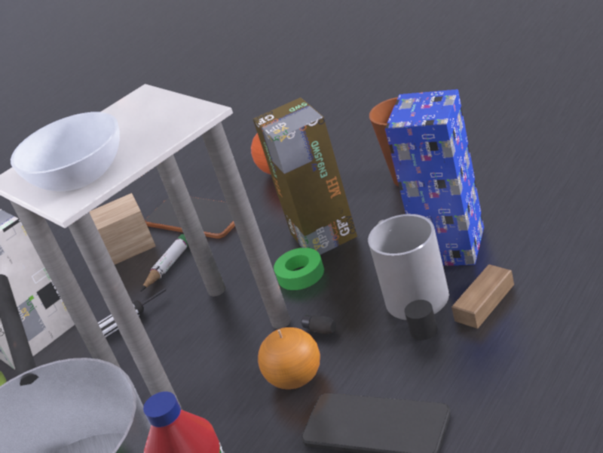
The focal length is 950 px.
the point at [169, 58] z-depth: 190.9 cm
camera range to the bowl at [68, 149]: 97.0 cm
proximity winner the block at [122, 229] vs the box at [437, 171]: The box
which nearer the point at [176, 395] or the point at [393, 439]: The point at [393, 439]
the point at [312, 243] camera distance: 122.1 cm
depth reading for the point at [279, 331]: 101.8 cm
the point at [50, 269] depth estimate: 104.4 cm
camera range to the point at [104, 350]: 111.7 cm
